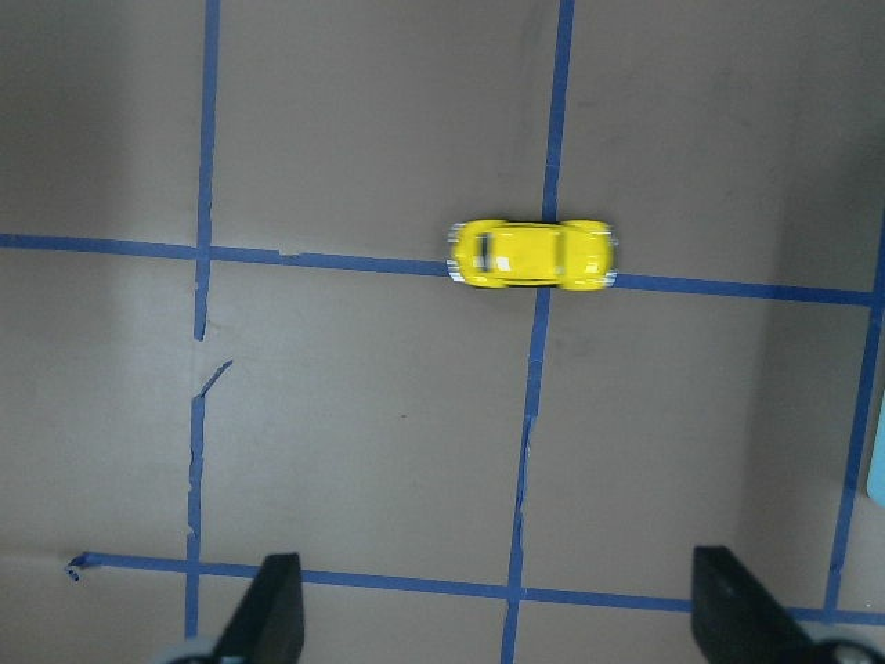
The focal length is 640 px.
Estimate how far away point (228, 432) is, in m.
0.475
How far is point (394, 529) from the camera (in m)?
0.482
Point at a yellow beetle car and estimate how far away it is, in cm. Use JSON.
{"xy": [495, 252], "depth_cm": 43.6}
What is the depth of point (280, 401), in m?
0.472
